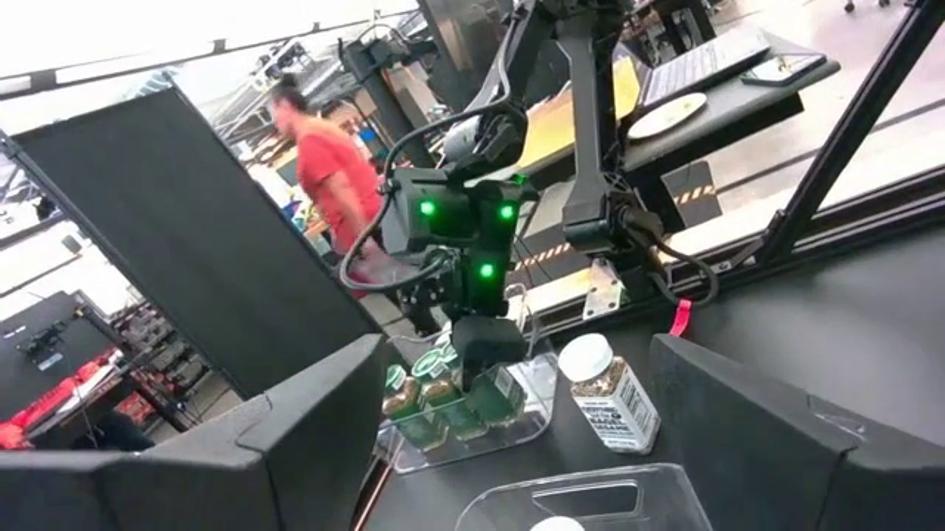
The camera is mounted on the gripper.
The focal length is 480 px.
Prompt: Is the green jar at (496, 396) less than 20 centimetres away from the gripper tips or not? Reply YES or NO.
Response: NO

